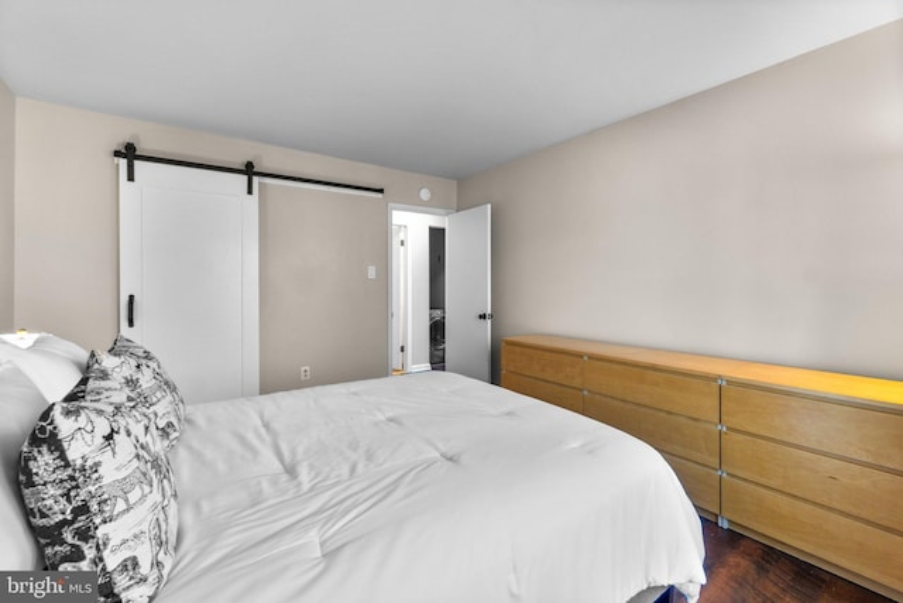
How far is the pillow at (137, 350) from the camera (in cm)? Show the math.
Endpoints: (112, 344), (164, 370)
Real span ≈ 22.0 cm
Apparent span = sqrt((164 - 112)^2 + (370 - 344)^2) = 58 px
Focal length ≈ 410 px
Depth = focal length * real span / apparent span = 410 * 22.0 / 58 = 155.5 cm
